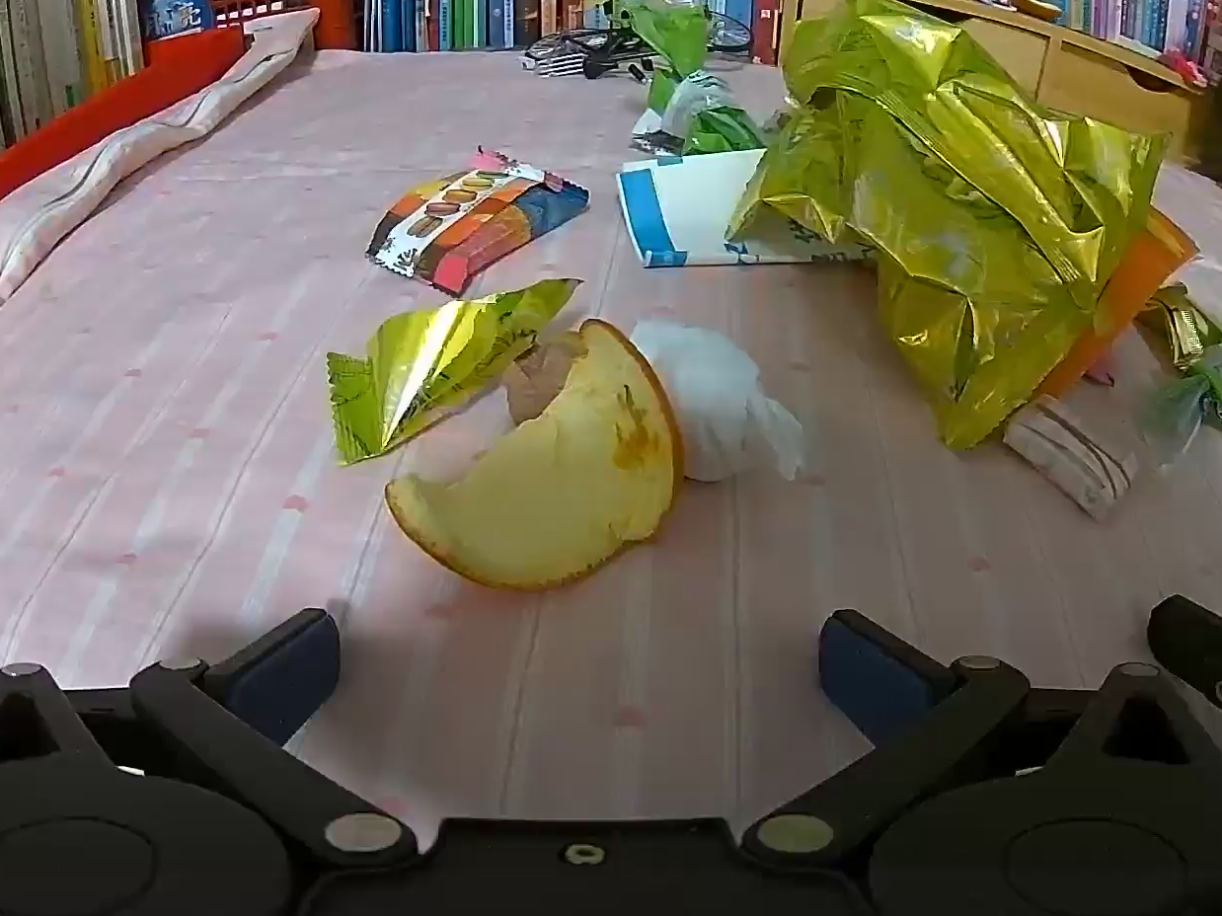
At which pixel can you see a small gold-green wrapper, and how far away, in centimeters?
column 441, row 363, 18.8 cm
Where in the image do you see the pink cloth, and how far from the camera (in centimeters)?
column 123, row 429, 19.8 cm
Give the pixel coordinates of a blue-white carton.
column 689, row 212
